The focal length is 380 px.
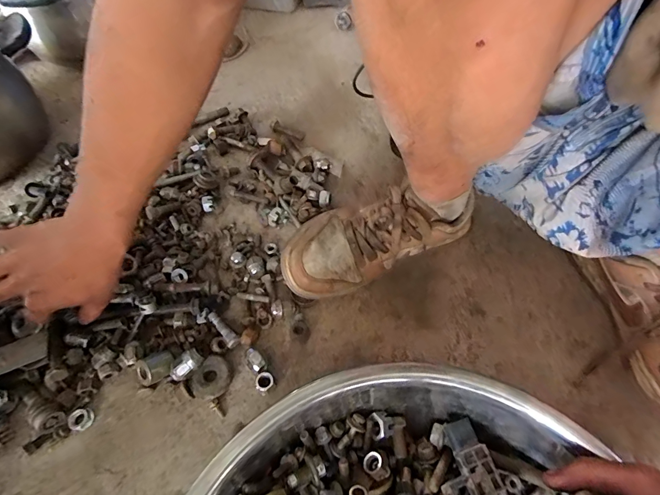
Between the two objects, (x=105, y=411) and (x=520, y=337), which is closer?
(x=105, y=411)

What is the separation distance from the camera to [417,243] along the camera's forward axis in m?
0.420

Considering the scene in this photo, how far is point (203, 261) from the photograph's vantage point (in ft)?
1.589

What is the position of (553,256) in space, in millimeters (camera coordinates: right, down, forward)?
(299, 12, 505)

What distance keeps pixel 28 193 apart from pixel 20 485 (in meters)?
0.386

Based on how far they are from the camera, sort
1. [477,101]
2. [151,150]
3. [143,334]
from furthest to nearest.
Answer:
[143,334] > [151,150] > [477,101]

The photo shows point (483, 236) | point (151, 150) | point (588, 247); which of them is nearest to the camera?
point (151, 150)

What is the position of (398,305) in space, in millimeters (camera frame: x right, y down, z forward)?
(82, 70, 456)

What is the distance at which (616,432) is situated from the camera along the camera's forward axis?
1.268 ft

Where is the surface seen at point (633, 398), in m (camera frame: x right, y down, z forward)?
(0.316, 0.158, 0.393)

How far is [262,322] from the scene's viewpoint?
0.440m

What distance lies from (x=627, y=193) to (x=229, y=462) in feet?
1.231

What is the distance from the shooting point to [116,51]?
226 mm

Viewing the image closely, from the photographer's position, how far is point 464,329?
1.480ft

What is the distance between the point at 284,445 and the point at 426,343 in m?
0.201

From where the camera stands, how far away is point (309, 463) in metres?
0.298

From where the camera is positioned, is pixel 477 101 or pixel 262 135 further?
pixel 262 135

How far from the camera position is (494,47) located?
0.170 metres

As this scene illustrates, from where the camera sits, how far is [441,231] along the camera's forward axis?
1.358 feet

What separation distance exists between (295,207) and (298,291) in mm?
137

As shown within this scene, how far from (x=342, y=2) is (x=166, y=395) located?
89.6 cm

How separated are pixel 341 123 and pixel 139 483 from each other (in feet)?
1.832

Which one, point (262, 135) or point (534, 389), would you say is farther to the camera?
point (262, 135)
